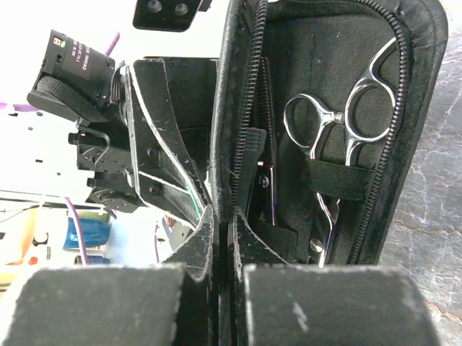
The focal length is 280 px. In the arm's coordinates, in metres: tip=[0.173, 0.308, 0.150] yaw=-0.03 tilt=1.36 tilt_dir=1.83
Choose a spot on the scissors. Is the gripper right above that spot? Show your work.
Scissors: pixel (321, 237)
Where the gripper would land: (295, 223)
Gap right in the picture: about 0.012 m
Gap up in the picture: about -0.009 m
Picture right, in the arm's axes = (cos(yaw), sin(yaw)) = (cos(-0.03), sin(-0.03)) = (1.000, -0.030)
Picture up, in the arm's axes = (-sin(yaw), cos(yaw)) = (0.030, 1.000)
Move = gap right * picture right + gap up * picture up = 0.012 * (1.000, -0.030) + (-0.009) * (0.030, 1.000) = (0.012, -0.009) m
Target = tip + move = (0.173, 0.308) + (0.012, -0.009) = (0.185, 0.299) m
Length of the move = sqrt(0.012^2 + (-0.009)^2) = 0.015 m
Lined up (within 0.02 m)? 0.015 < 0.02, so yes
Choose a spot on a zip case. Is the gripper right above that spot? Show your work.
Zip case: pixel (326, 82)
Where the gripper would land: (295, 223)
Gap right in the picture: about 0.045 m
Gap up in the picture: about 0.075 m
Picture right, in the arm's axes = (cos(yaw), sin(yaw)) = (cos(-0.03), sin(-0.03)) = (1.000, -0.030)
Picture up, in the arm's axes = (-sin(yaw), cos(yaw)) = (0.030, 1.000)
Move = gap right * picture right + gap up * picture up = 0.045 * (1.000, -0.030) + 0.075 * (0.030, 1.000) = (0.047, 0.074) m
Target = tip + move = (0.173, 0.308) + (0.047, 0.074) = (0.220, 0.382) m
Length of the move = sqrt(0.047^2 + 0.074^2) = 0.088 m
Lined up (within 0.02 m)? 0.088 >= 0.02, so no
